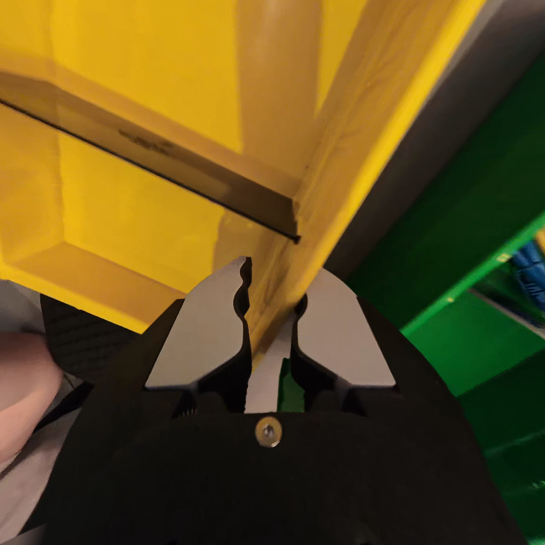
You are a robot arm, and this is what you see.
(1) Find the depth of the spot at pixel (52, 368).
Solution: Roughly 29.6 centimeters.
(2) Tell me the distance from the viewpoint to the spot at pixel (51, 167).
Solution: Roughly 17.8 centimeters.
(3) Now find how far the spot at pixel (230, 354) is from the spot at pixel (283, 41).
Solution: Roughly 17.1 centimeters.
(4) Find the depth of the spot at pixel (398, 54).
Solution: Roughly 8.0 centimeters.
(5) Estimate the camera's range to the spot at pixel (37, 178).
Solution: Roughly 17.3 centimeters.
